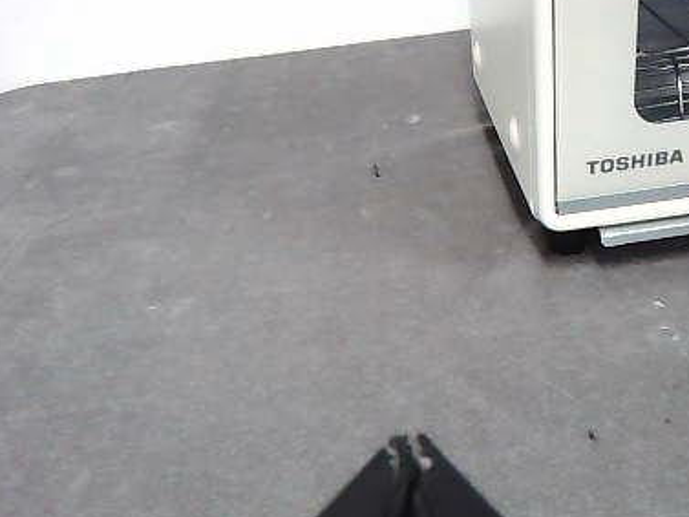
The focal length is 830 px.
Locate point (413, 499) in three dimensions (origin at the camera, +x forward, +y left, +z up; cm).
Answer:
(10.5, -0.9, -3.1)

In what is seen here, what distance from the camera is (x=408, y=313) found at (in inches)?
14.86

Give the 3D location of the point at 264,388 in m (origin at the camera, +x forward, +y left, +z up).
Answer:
(0.347, 0.033, -0.054)

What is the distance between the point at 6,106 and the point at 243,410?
514 mm

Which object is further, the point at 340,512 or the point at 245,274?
the point at 245,274

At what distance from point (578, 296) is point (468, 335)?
55mm

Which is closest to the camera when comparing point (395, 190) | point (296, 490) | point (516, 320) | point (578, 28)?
point (296, 490)

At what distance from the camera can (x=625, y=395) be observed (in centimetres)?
30.6

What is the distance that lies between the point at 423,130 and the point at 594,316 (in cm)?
24.3

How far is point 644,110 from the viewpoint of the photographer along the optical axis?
343 millimetres

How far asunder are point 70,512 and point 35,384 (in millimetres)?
90

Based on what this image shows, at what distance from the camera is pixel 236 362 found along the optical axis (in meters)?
0.366

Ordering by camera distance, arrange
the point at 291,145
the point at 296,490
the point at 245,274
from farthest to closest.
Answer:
the point at 291,145
the point at 245,274
the point at 296,490

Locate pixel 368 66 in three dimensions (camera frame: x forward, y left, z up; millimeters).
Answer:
(694, -20, 158)

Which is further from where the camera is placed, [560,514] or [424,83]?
[424,83]

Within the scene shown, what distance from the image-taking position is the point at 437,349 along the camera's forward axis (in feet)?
1.150

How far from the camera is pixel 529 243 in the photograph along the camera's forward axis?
413 mm

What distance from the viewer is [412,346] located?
1.164ft

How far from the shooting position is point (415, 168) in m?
0.510

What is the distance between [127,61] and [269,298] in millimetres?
432

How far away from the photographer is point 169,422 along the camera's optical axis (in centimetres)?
33.7

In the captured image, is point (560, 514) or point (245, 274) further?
point (245, 274)

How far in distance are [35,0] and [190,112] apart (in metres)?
0.191
